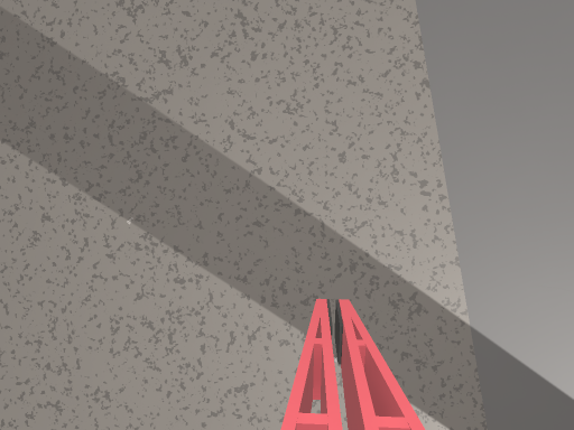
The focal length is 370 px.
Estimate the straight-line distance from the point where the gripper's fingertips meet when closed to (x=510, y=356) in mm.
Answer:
149

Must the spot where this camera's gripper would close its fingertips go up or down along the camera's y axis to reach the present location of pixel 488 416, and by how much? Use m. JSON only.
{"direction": "down", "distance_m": 0.081}

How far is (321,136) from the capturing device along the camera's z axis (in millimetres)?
227

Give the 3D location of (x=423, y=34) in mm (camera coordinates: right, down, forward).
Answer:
(82, -110, 223)

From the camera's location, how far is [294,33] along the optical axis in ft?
0.751

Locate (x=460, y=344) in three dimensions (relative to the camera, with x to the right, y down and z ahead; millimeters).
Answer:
(103, 77, 219)

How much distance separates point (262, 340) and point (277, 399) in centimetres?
3.6

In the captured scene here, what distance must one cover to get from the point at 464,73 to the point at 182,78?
0.569 feet

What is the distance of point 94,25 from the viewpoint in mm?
238

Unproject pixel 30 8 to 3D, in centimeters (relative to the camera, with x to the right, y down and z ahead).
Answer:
(-16.8, -13.6, 24.2)

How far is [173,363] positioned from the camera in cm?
23.1

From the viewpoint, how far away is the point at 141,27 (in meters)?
0.236

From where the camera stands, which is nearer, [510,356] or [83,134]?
[510,356]

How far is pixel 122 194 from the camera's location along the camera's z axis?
235 mm

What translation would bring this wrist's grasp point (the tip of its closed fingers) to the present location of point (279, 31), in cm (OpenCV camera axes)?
(-2.1, -15.1, 9.6)

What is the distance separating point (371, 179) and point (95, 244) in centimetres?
17.9

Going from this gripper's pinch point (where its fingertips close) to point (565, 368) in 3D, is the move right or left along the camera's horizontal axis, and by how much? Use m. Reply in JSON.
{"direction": "right", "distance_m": 0.145}

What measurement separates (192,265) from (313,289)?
77 millimetres

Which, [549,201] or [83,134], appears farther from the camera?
[83,134]

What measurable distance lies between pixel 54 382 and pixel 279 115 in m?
0.222

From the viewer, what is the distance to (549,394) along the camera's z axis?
215 mm

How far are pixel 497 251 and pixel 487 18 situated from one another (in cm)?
13.9

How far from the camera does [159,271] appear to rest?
23.3cm

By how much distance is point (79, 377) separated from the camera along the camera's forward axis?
0.772ft
